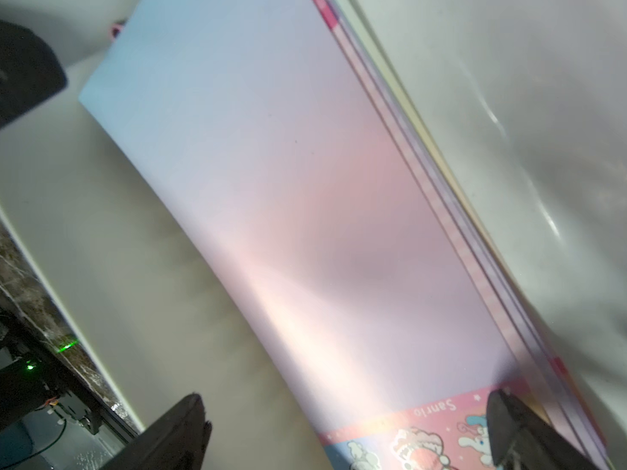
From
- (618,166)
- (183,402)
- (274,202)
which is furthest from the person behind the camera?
(274,202)

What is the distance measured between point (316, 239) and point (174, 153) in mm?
69

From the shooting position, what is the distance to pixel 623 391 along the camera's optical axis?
0.268 ft

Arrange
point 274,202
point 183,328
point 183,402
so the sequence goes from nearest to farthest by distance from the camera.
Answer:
point 183,402
point 274,202
point 183,328

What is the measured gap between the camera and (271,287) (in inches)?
4.95

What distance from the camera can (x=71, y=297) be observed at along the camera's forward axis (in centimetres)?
11.8

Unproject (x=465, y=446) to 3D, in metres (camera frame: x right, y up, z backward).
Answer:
(0.055, -0.071, -0.097)

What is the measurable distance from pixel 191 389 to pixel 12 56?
0.122m

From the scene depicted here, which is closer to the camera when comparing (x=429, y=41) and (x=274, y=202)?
(x=429, y=41)

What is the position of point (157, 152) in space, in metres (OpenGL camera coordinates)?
(-0.063, 0.032, -0.128)

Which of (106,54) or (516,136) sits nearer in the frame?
(516,136)

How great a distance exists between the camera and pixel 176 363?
0.131m

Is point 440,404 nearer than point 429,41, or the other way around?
point 429,41

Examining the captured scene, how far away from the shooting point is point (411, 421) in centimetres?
10.6

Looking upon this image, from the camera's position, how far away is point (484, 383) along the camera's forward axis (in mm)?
90

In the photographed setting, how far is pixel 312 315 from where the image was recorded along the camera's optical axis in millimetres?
117

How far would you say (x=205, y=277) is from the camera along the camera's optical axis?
147mm

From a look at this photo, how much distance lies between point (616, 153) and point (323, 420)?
140 millimetres

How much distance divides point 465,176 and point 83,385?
19.46 inches

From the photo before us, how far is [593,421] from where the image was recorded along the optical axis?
0.084 meters

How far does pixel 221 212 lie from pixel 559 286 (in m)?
0.125

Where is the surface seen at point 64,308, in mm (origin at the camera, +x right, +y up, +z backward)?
(-90, -25, -116)
